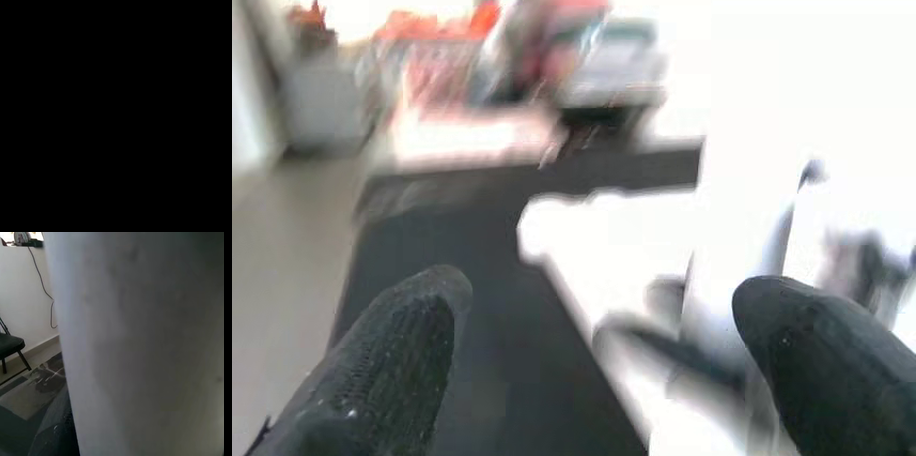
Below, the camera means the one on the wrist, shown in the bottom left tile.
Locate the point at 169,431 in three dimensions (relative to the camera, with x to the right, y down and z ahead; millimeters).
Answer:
(17, 26, 57)

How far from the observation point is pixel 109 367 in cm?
5.1

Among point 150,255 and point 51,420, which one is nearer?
point 150,255

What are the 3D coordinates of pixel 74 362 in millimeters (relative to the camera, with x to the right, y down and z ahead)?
(-11, 5, 56)

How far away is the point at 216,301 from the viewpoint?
43 mm

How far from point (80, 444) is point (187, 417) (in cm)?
3.7

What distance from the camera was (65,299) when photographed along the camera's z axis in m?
0.05

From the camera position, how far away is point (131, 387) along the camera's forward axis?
5.2 centimetres

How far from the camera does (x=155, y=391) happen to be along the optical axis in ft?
0.17

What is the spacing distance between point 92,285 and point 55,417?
46 mm

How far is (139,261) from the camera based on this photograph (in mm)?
41

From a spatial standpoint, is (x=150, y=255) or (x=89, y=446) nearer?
(x=150, y=255)

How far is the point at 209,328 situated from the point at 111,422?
3.9 centimetres

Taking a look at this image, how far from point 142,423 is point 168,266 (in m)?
0.04

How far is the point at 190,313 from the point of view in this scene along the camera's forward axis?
0.04 m

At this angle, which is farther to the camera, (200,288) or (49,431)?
(49,431)

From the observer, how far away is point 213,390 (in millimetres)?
52

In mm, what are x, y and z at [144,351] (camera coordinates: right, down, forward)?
(8, 2, 48)

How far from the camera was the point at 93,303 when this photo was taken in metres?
0.05
